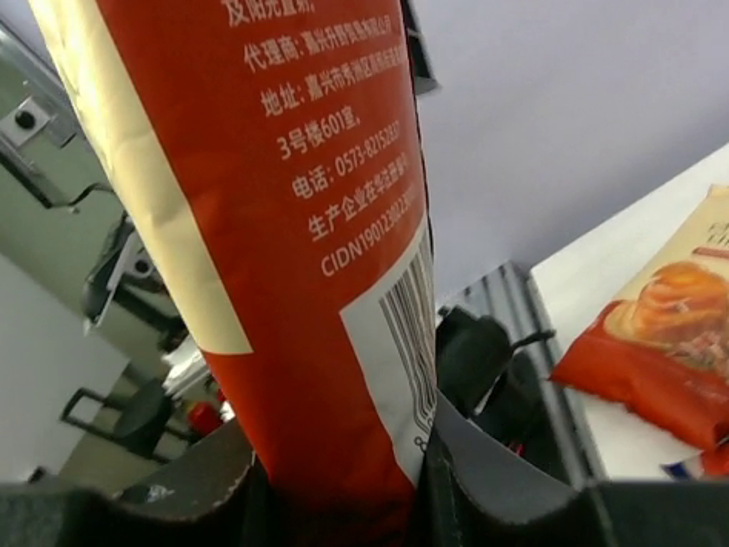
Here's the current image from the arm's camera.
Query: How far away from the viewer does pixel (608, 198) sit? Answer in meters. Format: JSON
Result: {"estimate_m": 0.810}
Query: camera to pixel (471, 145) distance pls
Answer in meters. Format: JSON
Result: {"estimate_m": 0.782}
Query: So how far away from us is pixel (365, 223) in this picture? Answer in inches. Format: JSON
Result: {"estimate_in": 3.4}
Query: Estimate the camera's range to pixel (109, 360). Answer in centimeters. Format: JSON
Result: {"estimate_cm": 261.4}
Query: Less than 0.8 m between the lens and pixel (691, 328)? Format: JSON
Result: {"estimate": true}
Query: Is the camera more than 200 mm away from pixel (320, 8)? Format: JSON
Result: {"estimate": false}
